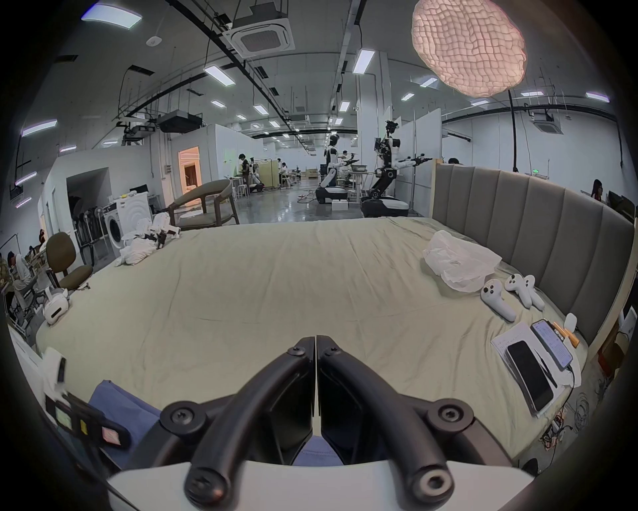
Of the two, the spot at (x=319, y=204) and the spot at (x=241, y=283), the one nearest the camera is the spot at (x=241, y=283).
Looking through the camera, the spot at (x=302, y=271) is about 54.6 centimeters away.
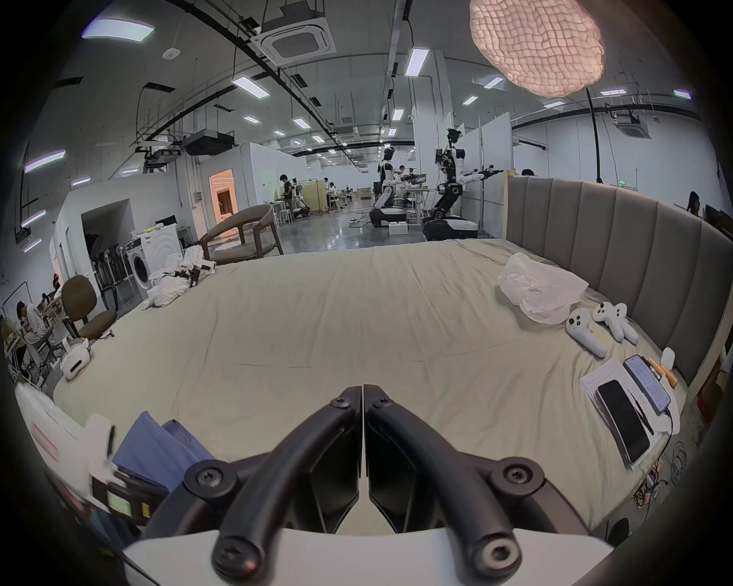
Of the two, the spot at (x=476, y=132) and the spot at (x=447, y=367), the one nearest the camera is the spot at (x=447, y=367).
Looking through the camera, the spot at (x=360, y=265) is about 80.7 centimeters away.
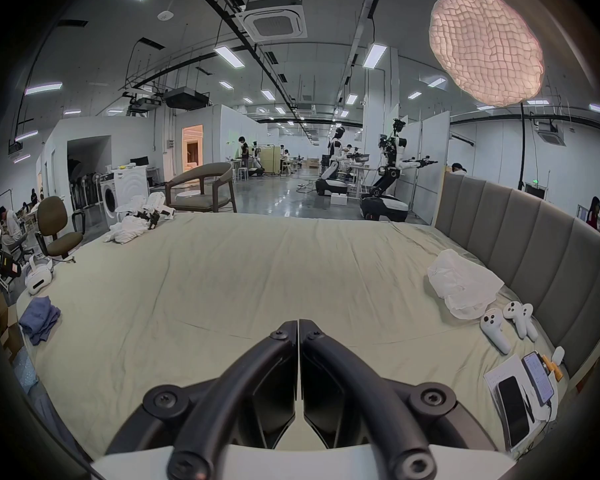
Of the two, the spot at (x=317, y=181) and the spot at (x=159, y=252), the one nearest the camera is the spot at (x=159, y=252).
Looking through the camera, the spot at (x=348, y=204) is about 350.4 centimeters away.
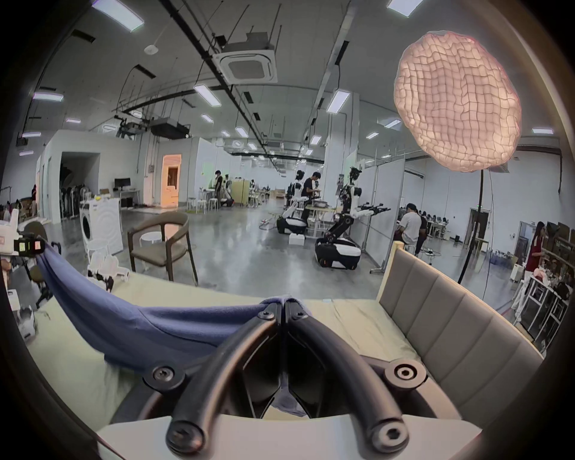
Of the two, the spot at (x=375, y=177) and the spot at (x=210, y=204), the one nearest the camera is the spot at (x=375, y=177).
Looking through the camera, the spot at (x=431, y=229) is about 664.0 centimeters away.
